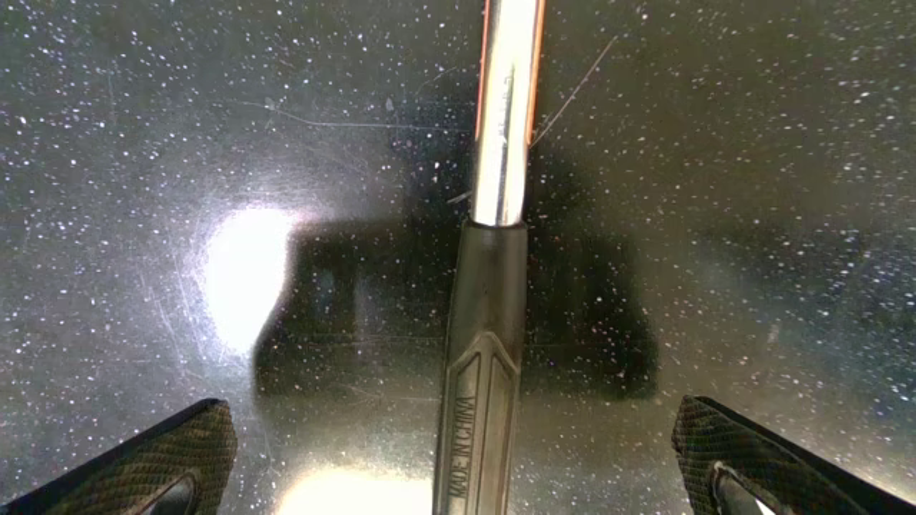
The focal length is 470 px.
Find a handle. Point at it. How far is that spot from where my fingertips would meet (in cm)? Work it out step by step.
Where the fingertips would meet: pixel (456, 406), depth ~ 9.9 cm
Handle: pixel (488, 295), depth ~ 9.0 cm
Forward = object depth - fingertip depth = 9.0 - 9.9 = -0.9 cm
Right of the fingertips ~ 0.6 cm
Down from the fingertips ~ -2.4 cm
Distance = sqrt(forward**2 + right**2 + down**2) = sqrt((-0.9)**2 + 0.6**2 + (-2.4)**2) = 2.6 cm
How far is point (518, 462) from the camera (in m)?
0.113
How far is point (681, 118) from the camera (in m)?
0.094
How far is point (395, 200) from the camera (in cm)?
9.8
